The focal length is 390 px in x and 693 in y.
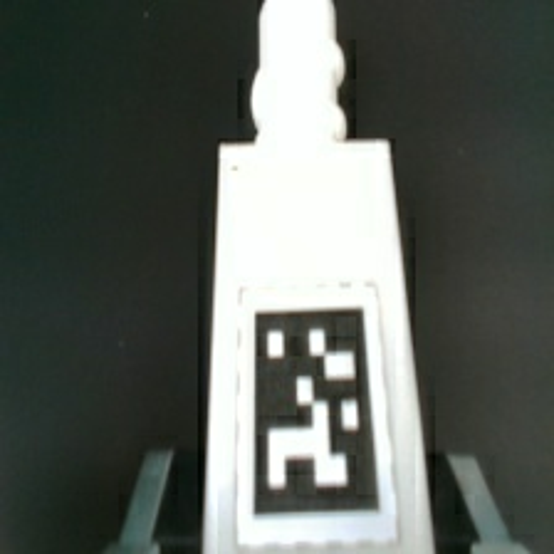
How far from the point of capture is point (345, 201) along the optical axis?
0.073 meters

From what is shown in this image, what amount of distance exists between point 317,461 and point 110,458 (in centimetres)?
6.1

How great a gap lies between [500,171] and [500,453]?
5.0cm

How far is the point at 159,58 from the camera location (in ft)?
0.448

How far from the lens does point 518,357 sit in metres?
0.105

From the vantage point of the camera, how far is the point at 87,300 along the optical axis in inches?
4.39

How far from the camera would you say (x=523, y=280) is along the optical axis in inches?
4.35

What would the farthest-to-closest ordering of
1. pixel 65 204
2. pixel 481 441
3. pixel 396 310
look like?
1. pixel 65 204
2. pixel 481 441
3. pixel 396 310

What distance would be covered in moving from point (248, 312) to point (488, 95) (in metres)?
0.101

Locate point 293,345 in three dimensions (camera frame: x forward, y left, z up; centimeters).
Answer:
(6.9, -0.2, -0.7)

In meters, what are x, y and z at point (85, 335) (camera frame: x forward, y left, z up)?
(0.109, 0.054, -0.010)

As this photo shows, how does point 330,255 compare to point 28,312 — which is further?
point 28,312

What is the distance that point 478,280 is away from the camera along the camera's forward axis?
0.111 metres

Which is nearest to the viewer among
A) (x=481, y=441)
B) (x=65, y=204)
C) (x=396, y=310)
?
(x=396, y=310)

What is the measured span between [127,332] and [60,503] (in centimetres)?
2.8

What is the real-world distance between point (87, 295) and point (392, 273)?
0.087m

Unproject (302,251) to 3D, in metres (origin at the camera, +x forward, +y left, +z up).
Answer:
(0.075, -0.004, 0.002)

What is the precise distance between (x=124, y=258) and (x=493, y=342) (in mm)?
104

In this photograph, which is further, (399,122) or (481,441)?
(399,122)

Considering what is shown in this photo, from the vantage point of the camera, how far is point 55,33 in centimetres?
14.1

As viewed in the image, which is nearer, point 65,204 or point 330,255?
point 330,255

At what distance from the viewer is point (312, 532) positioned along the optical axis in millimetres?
61

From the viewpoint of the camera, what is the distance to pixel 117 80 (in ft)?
0.440
